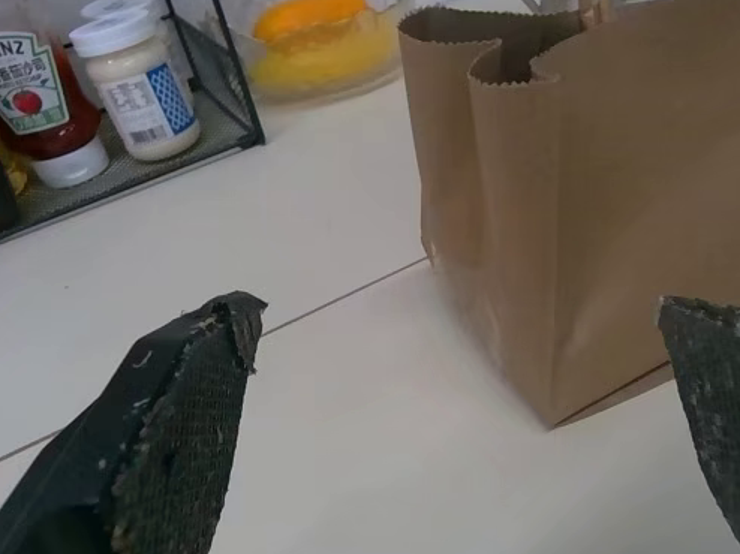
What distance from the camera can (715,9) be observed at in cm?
18.5

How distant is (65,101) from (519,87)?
40.4 cm

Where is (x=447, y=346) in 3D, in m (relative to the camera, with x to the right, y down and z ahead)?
(0.034, 0.031, 0.262)

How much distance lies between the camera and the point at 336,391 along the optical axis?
255 millimetres

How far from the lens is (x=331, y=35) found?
477mm

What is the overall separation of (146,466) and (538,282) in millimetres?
132

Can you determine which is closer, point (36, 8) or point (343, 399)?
point (343, 399)

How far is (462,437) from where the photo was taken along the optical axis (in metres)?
0.224

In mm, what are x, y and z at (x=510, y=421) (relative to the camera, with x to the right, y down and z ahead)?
(53, 55, 224)

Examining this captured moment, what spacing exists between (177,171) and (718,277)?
0.373 metres

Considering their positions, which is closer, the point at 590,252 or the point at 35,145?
the point at 590,252

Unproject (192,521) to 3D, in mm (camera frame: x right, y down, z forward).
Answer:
(-22, 30, 76)

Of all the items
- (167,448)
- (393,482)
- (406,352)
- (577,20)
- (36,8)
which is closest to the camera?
(167,448)

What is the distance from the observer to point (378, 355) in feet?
0.872

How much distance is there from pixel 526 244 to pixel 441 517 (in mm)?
99

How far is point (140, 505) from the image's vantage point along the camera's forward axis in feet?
0.208

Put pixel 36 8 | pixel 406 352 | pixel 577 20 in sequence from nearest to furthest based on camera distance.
pixel 577 20, pixel 406 352, pixel 36 8

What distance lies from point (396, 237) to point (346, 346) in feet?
0.276

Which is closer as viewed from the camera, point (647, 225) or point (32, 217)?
point (647, 225)

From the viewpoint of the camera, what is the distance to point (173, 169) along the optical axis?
45.2cm

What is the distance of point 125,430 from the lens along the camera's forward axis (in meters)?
0.065

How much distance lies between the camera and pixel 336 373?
263 mm

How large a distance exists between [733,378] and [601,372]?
14.1 centimetres
